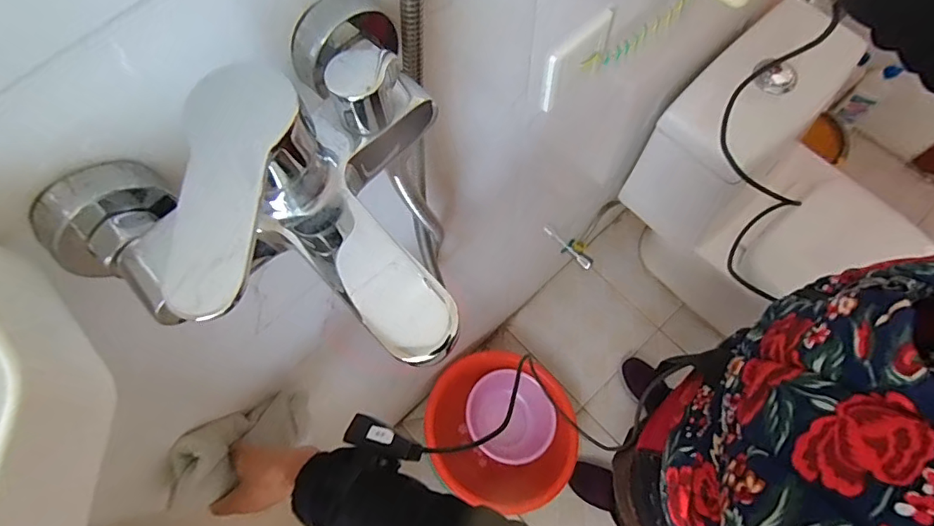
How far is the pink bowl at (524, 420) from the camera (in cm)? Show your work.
Edges: (510, 369), (510, 465)
Physical span ≈ 23.9 cm
Apparent span = 465 - 369 = 96 px
Focal length ≈ 500 px
Distance from the camera = focal length * physical span / apparent span = 500 * 23.9 / 96 = 124.5 cm
